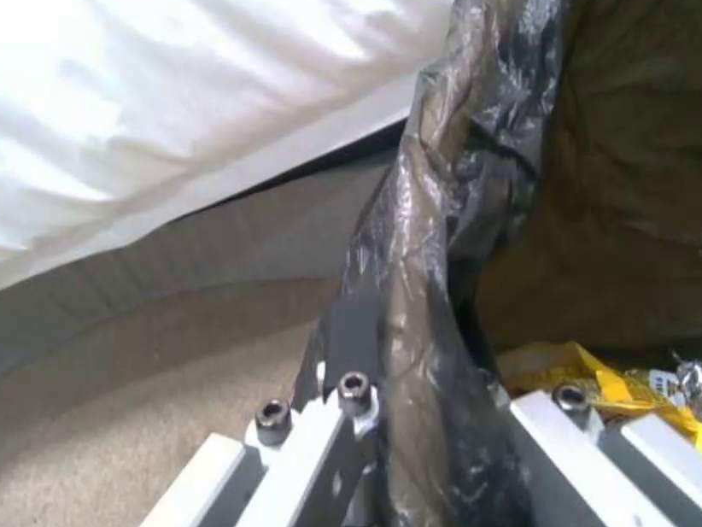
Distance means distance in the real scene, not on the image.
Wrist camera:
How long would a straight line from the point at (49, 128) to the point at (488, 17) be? ~14.8 in
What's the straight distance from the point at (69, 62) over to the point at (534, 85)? Just about 14.0 in.
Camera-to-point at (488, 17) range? I'd estimate 5.3 in.
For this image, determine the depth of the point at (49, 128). The point at (49, 128) sits about 14.1 in away.
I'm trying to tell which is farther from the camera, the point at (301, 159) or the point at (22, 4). The point at (301, 159).
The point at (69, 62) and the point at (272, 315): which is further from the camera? The point at (272, 315) is deeper.
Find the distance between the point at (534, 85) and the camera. The depth is 5.3 in.
